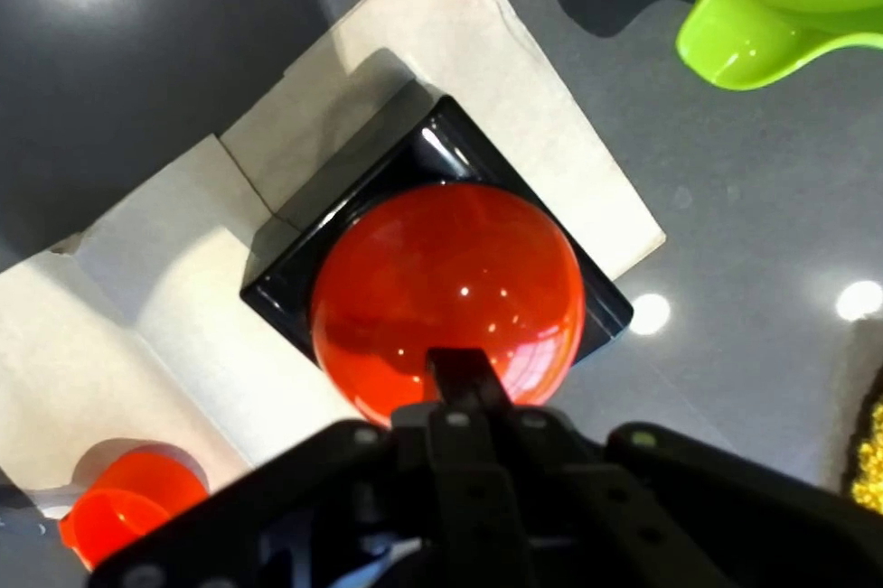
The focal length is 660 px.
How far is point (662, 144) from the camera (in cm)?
28.4
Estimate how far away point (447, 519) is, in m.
0.092
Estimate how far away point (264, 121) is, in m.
0.272
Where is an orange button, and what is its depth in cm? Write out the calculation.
Position in the image: (451, 274)
Endpoints: (310, 318), (581, 281)
Size in pixels = √((581 − 310)² + (318 − 281)²) = 274 px
True size ≈ 8.2 cm
Depth = focal length × true size ÷ size in pixels = 660 × 8.2 ÷ 274 = 19.8 cm
